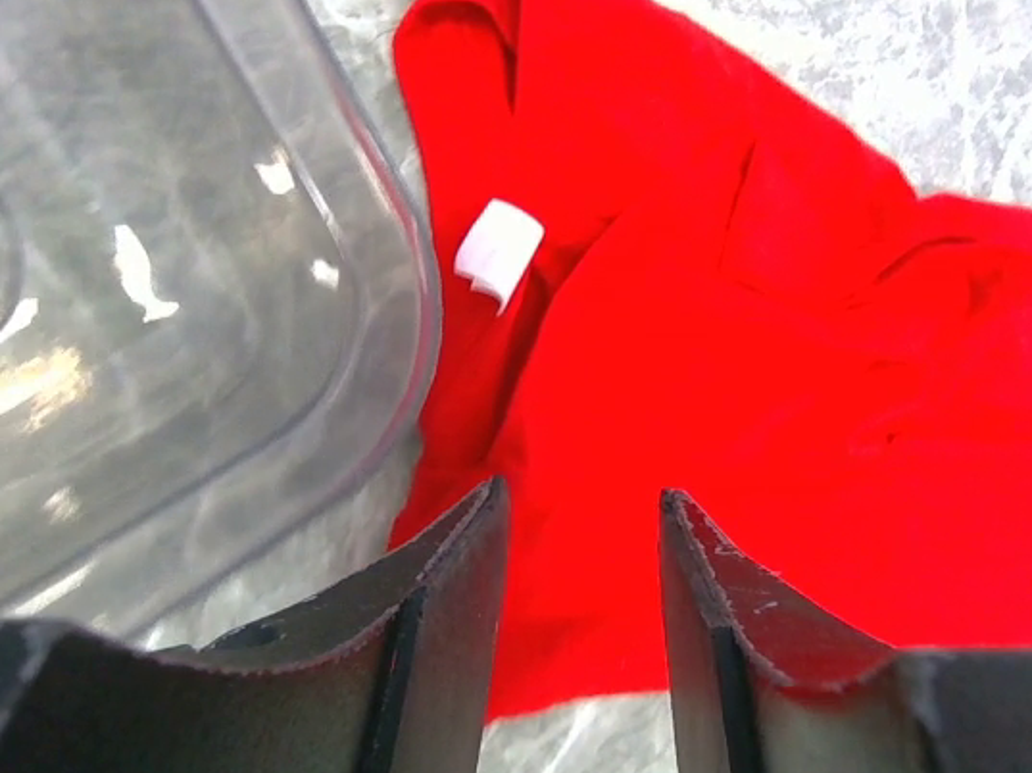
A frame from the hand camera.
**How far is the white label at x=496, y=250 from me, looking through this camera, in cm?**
21.3 cm

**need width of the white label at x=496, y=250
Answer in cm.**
1.9 cm

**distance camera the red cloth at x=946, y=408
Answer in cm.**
33.9 cm

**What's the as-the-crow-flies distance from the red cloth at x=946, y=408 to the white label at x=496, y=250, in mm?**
227 mm

